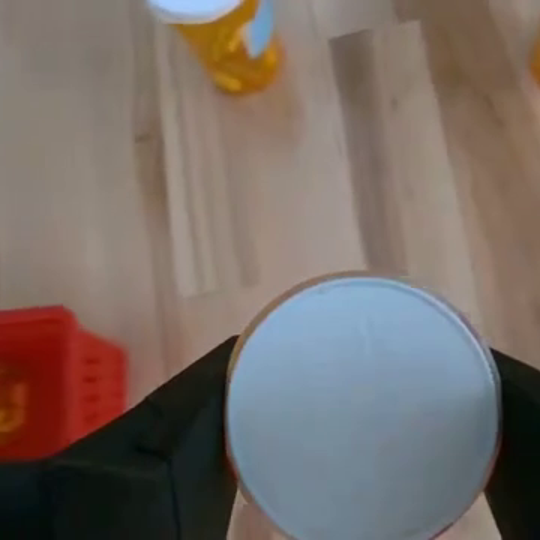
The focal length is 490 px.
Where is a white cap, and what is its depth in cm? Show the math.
Position in the image: (365, 395)
Endpoints: (227, 407), (498, 407)
Span in the image = 498 − 227 = 271 px
Actual span ≈ 4.5 cm
Distance = focal length × actual span ÷ span in the image = 490 × 4.5 ÷ 271 = 8.1 cm
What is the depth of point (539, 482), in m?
0.071
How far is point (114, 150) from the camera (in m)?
0.242
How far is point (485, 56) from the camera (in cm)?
22.2
